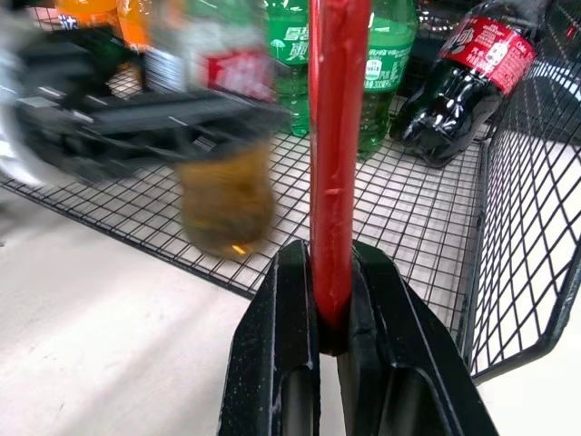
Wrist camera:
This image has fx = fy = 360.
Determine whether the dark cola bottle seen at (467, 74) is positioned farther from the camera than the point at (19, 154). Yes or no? yes
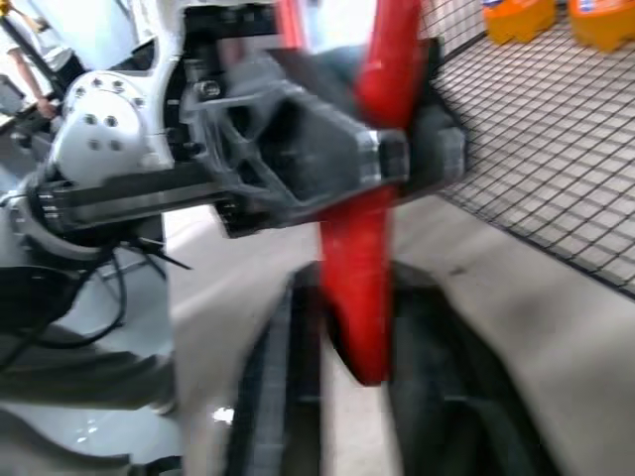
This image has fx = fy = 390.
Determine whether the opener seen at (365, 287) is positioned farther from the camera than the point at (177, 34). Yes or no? no
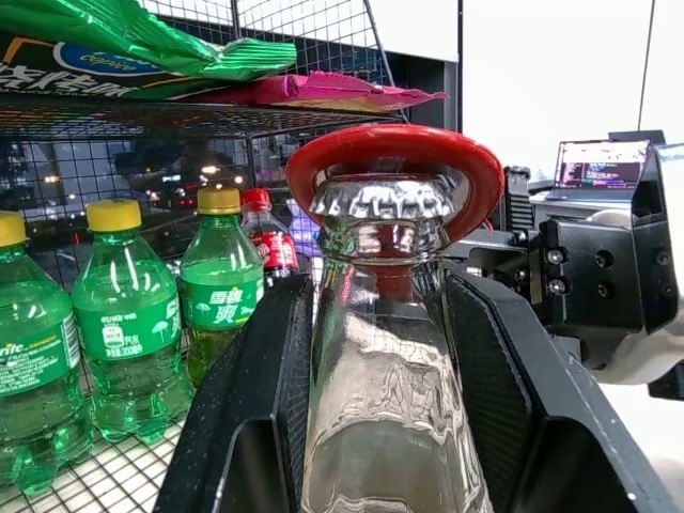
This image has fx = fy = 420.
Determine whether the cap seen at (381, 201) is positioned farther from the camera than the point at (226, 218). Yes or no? no
